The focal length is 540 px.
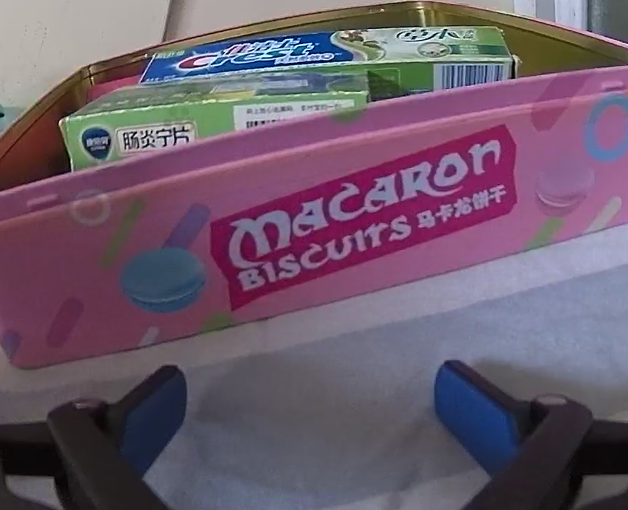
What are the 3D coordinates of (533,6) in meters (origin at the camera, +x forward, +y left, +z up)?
(0.484, -0.229, 0.258)

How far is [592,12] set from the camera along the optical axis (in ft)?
1.37

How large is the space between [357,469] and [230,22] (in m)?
0.44

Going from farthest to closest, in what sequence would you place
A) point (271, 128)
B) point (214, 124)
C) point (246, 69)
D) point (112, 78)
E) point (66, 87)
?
point (112, 78) → point (66, 87) → point (246, 69) → point (214, 124) → point (271, 128)

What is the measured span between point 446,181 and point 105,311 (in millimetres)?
127

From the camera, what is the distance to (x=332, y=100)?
188 mm

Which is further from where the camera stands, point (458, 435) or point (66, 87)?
point (66, 87)

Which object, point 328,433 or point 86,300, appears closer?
point 328,433

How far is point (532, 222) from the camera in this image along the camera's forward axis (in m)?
0.20

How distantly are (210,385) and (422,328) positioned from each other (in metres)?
0.07

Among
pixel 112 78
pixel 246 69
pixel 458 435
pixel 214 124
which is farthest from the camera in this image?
pixel 112 78

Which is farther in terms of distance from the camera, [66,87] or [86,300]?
[66,87]

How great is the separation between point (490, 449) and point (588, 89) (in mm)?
140

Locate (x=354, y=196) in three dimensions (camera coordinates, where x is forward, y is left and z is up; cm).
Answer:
(17.5, -1.3, 1.9)

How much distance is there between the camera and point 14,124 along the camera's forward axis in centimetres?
24.2

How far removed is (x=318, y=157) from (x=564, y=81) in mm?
94

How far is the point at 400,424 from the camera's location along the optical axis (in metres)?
0.15

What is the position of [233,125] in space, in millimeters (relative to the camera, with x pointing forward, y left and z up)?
(195, 30, 48)

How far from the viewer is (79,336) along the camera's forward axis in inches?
7.18

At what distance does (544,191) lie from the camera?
0.19m

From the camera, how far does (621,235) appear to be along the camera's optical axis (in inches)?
8.04

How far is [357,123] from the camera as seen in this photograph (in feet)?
0.54

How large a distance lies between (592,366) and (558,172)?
7.6 centimetres
